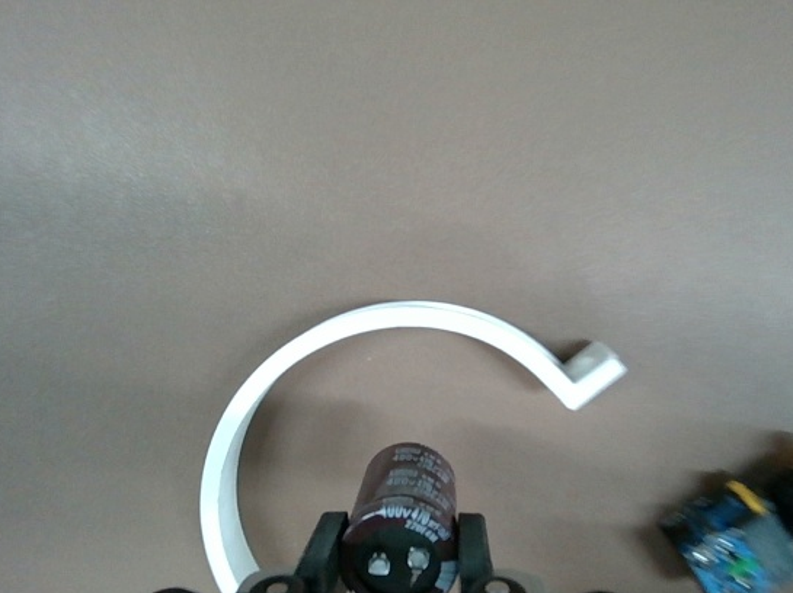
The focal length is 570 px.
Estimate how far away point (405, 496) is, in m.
0.144
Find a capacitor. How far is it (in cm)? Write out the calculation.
Position in the image: (397, 541)
Edges: (348, 528), (456, 528)
Size in the image = 456 − 348 = 108 px
Actual size ≈ 2.7 cm
Depth = focal length × actual size ÷ size in the image = 570 × 2.7 ÷ 108 = 14.2 cm
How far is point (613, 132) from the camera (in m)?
0.218
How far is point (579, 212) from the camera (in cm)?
22.3
